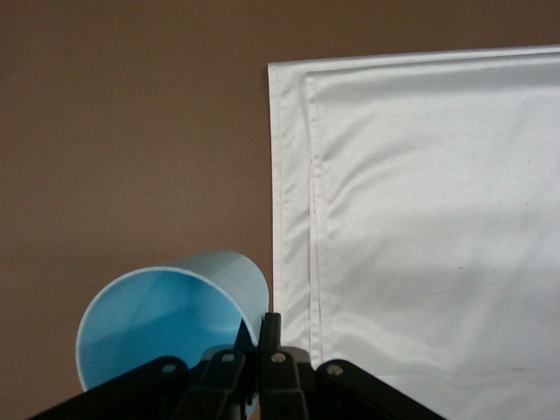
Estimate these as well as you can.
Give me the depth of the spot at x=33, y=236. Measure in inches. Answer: 16.5 in.
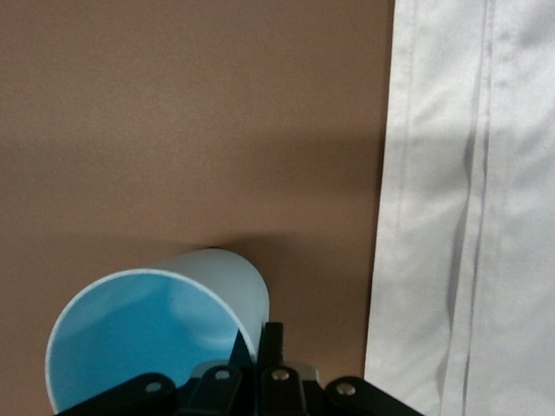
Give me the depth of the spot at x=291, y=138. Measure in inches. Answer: 7.9 in.
